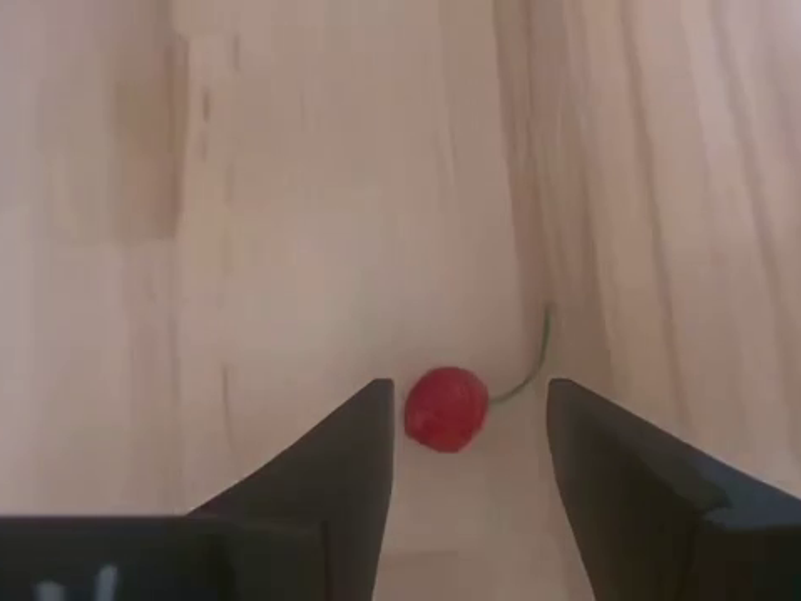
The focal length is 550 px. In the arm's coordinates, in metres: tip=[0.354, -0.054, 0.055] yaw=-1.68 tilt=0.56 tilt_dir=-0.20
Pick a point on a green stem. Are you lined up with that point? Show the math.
Green stem: pixel (507, 397)
Going straight down, the gripper lands at: (452, 401)
Gap right in the picture ≈ 0.019 m
Gap up in the picture ≈ 0.002 m
Picture right, in the arm's axes = (cos(yaw), sin(yaw)) = (cos(-1.68), sin(-1.68)) = (-0.109, -0.994)
Picture up, in the arm's axes = (-sin(yaw), cos(yaw)) = (0.994, -0.109)
Move = gap right · picture right + gap up · picture up = 0.019 · (-0.109, -0.994) + 0.002 · (0.994, -0.109) = (0.000, -0.019) m
Target = tip + move = (0.354, -0.054) + (0.000, -0.019) = (0.354, -0.073) m
Distance to move = √(0.000² + (-0.019)²) = 0.019 m
Lined up (within 0.02 m)? 0.019 < 0.02, so yes
